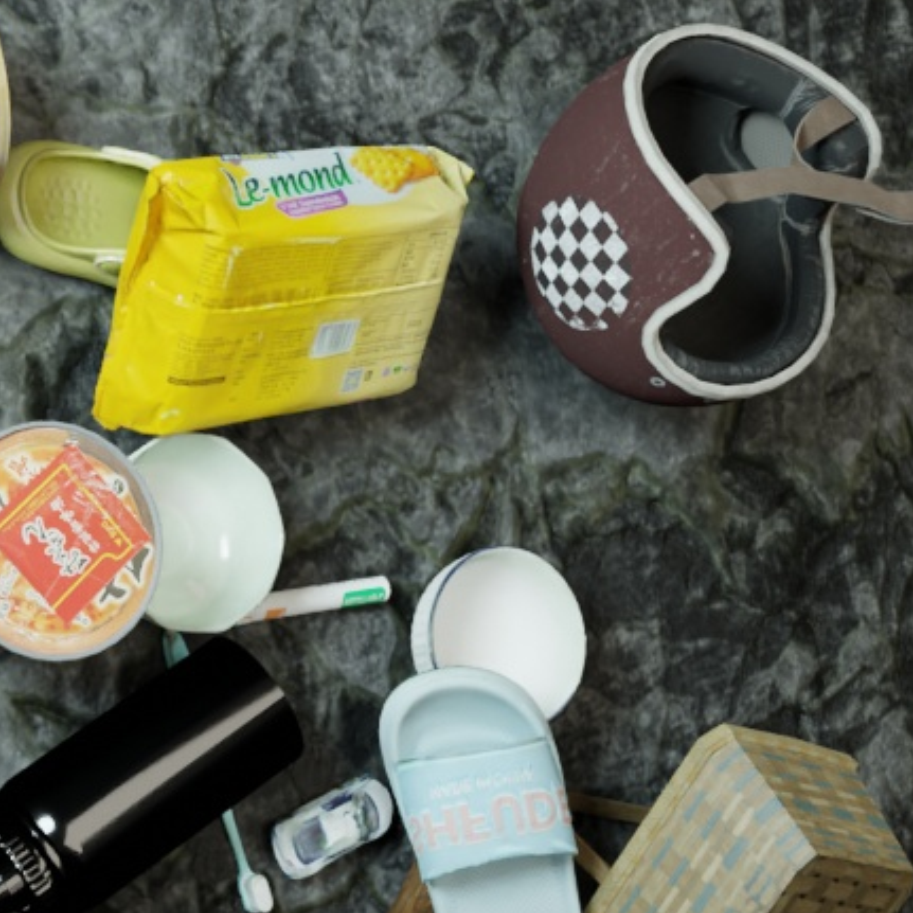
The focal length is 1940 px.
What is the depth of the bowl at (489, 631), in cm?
124.0
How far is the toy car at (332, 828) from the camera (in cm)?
119.5
